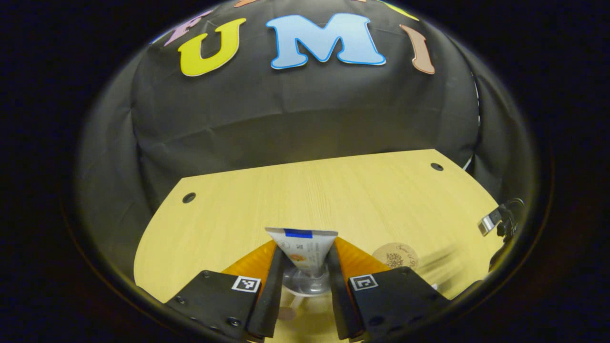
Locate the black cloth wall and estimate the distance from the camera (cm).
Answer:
[305, 119], 49.2 cm

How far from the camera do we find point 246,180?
51.3cm

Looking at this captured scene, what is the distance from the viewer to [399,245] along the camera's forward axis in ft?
0.767

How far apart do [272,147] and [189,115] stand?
413mm

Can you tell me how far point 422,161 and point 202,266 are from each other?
836 millimetres

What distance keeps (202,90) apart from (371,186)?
0.731 meters

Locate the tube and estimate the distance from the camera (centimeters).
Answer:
(303, 250), 10.8 centimeters

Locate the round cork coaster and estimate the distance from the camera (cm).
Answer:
[395, 256], 21.5 cm

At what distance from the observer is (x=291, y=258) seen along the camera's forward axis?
0.113 m

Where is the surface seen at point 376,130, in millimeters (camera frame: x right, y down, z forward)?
(273, -198, 513)

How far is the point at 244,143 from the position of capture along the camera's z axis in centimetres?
53.1

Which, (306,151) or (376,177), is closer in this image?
(376,177)

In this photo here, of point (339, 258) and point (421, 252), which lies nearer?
point (339, 258)

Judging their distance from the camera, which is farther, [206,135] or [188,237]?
[206,135]

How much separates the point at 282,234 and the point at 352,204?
289 millimetres

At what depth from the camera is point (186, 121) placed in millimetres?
465

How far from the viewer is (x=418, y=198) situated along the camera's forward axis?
33.9 cm

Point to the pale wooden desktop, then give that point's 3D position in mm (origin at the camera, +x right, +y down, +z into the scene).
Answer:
(228, 219), at (-197, 127, 348)

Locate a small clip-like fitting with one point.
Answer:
(496, 224)

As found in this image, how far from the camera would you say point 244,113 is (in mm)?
473

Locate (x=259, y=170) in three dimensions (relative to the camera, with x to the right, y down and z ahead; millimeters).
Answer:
(-177, -25, 569)

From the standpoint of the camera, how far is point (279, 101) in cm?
45.7
